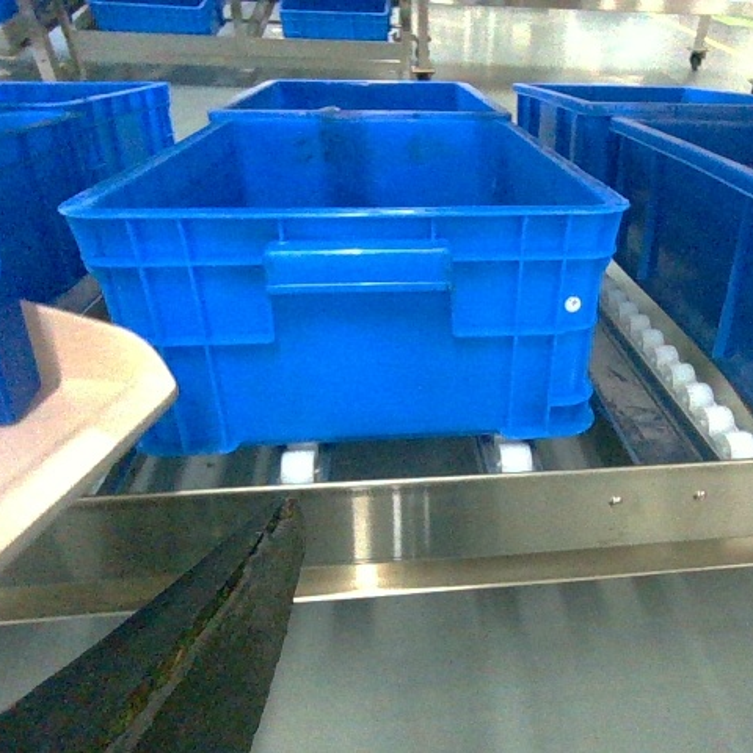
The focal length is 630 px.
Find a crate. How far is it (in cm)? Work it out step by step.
Pixel: (347, 275)
Opposite edges: (105, 290), (606, 266)
Size in pixels = √((606 − 105)² + (290 − 266)²) = 502 px
Physical size ≈ 29.0 cm
Depth = focal length × physical size / size in pixels = 630 × 29.0 / 502 = 36.4 cm
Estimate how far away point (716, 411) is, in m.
0.481
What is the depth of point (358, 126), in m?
0.710
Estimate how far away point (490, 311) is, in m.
0.387
